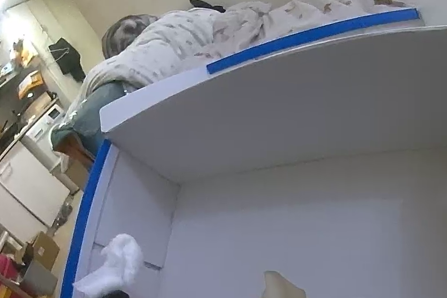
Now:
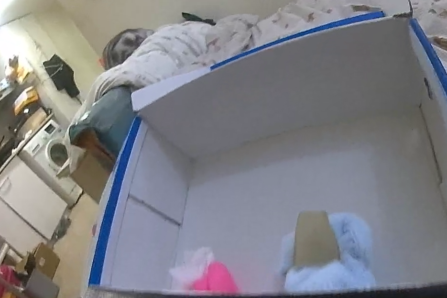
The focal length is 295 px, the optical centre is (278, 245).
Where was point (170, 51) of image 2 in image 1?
[173, 40]
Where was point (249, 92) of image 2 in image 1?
[242, 114]
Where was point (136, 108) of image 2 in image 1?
[104, 129]
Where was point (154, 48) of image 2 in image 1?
[155, 37]
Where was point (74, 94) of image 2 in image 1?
[80, 79]
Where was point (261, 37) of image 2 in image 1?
[273, 27]
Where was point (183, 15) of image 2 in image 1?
[191, 0]
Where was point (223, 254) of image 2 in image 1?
out of view
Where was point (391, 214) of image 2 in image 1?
out of view
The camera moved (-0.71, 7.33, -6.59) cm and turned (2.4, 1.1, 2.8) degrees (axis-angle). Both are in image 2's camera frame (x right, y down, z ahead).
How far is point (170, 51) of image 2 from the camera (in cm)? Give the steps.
Same point in image 1: (173, 40)
Lens distortion: too large to triangulate
Estimated depth ≈ 85.6 cm
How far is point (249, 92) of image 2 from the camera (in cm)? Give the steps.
Same point in image 1: (242, 114)
Lens distortion: too large to triangulate
Estimated depth ≈ 29.4 cm
